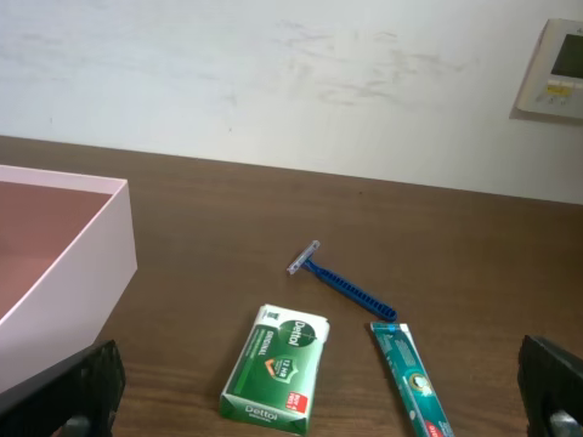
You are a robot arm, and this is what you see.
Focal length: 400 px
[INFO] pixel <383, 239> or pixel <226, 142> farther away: pixel <226, 142>
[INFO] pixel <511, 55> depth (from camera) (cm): 54
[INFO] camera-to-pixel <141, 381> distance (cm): 28
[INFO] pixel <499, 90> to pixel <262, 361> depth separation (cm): 29
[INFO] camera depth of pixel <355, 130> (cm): 60
